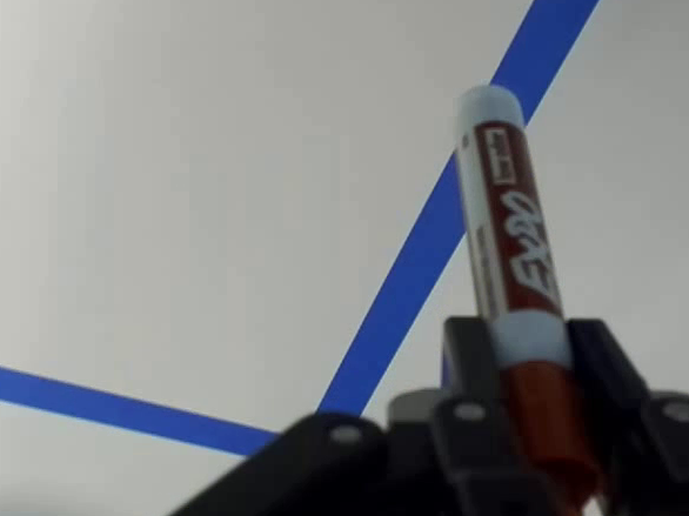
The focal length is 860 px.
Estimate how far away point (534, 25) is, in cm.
33.8
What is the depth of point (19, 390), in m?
0.439
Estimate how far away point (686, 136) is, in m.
0.374
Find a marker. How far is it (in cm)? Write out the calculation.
Pixel: (513, 268)
Endpoints: (480, 316), (560, 298)
Span in pixels = √((560 - 480)² + (316 - 298)²) = 82 px
Physical span ≈ 1.6 cm
Distance from the camera = focal length · physical span / span in pixels = 860 · 1.6 / 82 = 16.8 cm
